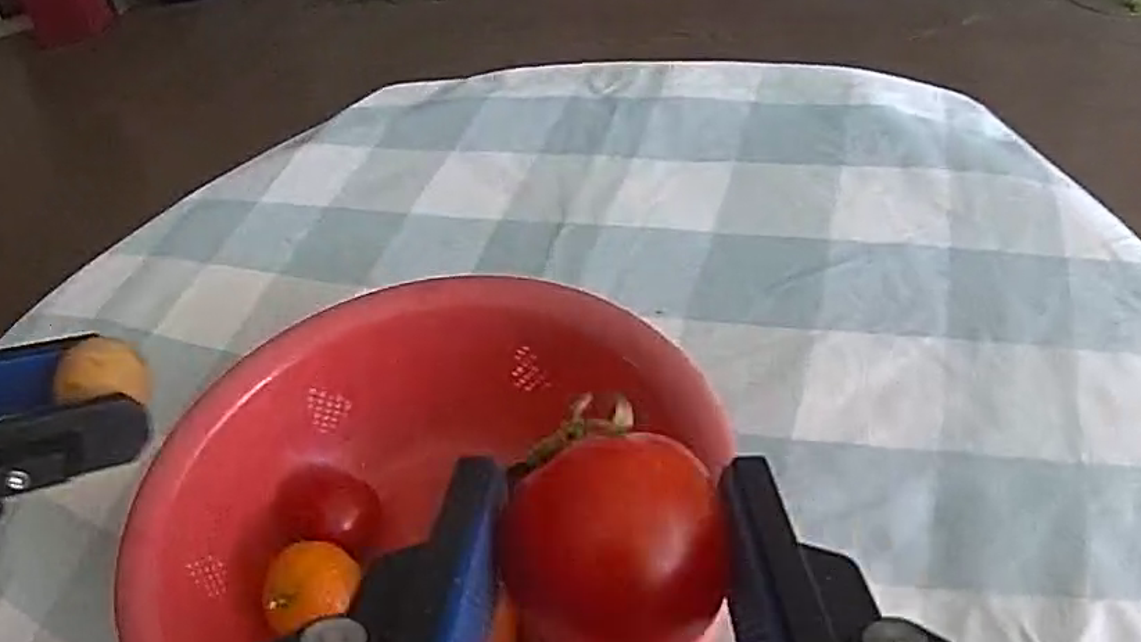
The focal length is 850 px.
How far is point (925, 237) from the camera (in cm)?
35.5
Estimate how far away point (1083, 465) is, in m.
0.26
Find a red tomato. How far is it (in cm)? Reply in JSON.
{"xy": [614, 549], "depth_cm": 10.0}
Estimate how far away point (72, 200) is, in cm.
159.2
